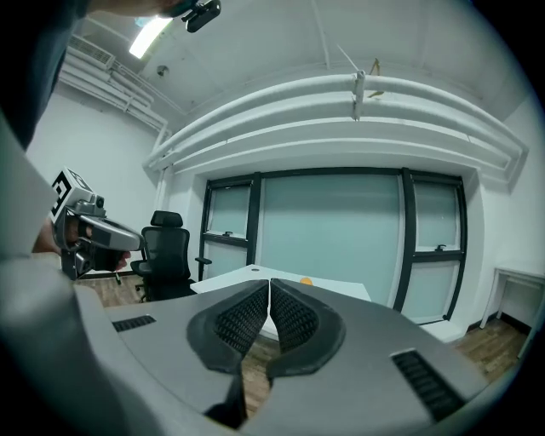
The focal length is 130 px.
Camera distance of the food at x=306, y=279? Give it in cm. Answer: 71.2cm.
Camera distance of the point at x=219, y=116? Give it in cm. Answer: 91.0cm.
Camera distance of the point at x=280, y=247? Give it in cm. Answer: 148.3cm.
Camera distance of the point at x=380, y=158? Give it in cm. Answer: 94.7cm.
